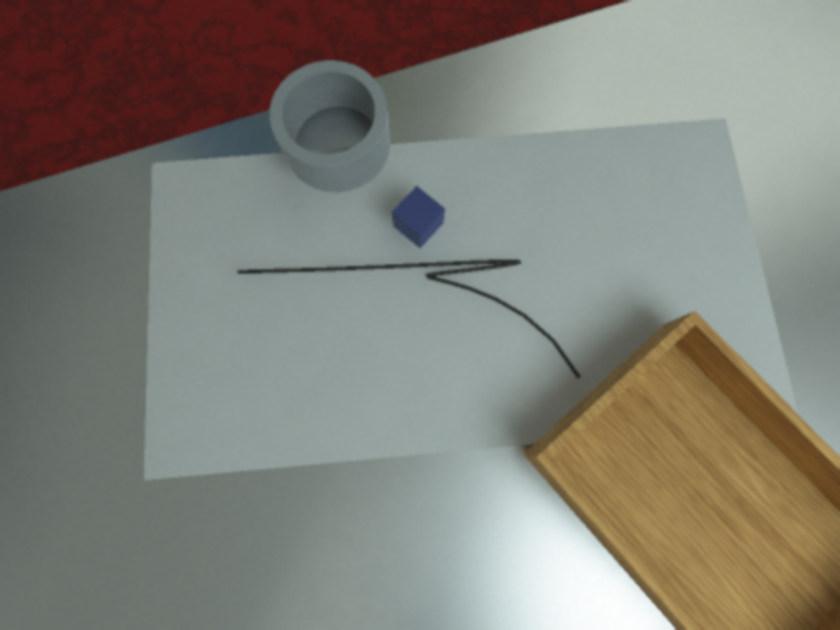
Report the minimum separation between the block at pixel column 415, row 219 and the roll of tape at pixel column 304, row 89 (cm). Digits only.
4.3
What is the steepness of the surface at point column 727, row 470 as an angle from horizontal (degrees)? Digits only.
0
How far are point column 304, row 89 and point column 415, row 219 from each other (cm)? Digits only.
15.0
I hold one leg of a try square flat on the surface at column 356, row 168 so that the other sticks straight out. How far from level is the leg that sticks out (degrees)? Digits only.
1
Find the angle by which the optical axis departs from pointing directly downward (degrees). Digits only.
13
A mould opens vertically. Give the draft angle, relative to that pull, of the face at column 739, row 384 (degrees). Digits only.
0
